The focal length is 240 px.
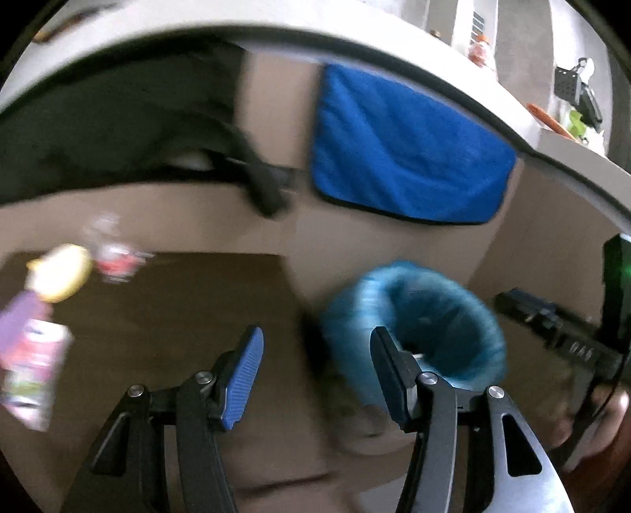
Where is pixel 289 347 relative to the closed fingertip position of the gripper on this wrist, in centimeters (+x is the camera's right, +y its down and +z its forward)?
(-2.5, 4.1, 8.7)

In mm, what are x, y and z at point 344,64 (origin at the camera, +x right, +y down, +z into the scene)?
(30, -216, 192)

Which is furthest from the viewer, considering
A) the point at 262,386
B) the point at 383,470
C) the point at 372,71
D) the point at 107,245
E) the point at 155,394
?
the point at 383,470

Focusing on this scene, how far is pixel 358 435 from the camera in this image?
11.78 inches

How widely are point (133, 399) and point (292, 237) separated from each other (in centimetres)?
27.1

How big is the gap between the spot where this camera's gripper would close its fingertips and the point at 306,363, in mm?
101

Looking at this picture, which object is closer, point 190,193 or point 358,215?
point 190,193

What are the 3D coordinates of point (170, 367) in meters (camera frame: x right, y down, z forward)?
(-0.126, 0.087, 0.169)

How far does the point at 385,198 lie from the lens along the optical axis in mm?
284

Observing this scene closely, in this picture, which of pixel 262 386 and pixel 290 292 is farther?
pixel 290 292

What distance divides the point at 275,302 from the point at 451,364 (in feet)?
0.947

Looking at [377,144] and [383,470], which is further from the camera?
[383,470]

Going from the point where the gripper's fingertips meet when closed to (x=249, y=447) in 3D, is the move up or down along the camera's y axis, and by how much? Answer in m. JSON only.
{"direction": "down", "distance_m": 0.096}

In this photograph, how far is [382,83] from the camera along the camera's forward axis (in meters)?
0.202

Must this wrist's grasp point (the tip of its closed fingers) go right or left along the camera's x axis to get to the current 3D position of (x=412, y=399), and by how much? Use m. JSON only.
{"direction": "right", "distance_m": 0.032}

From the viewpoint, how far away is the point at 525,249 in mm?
323

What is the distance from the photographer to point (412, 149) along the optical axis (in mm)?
252

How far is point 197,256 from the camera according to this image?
11.45 inches

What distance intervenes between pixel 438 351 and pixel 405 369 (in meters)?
0.344

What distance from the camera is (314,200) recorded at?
0.286 metres

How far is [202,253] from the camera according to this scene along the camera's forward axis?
11.70 inches

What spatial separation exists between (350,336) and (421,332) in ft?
0.653

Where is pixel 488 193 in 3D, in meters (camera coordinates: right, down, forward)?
(0.283, -0.119, 0.313)

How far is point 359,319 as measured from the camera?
0.261m

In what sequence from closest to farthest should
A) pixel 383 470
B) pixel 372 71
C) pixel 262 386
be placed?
pixel 262 386
pixel 372 71
pixel 383 470

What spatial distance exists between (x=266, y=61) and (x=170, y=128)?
120mm

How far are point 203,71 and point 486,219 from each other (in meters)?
0.465
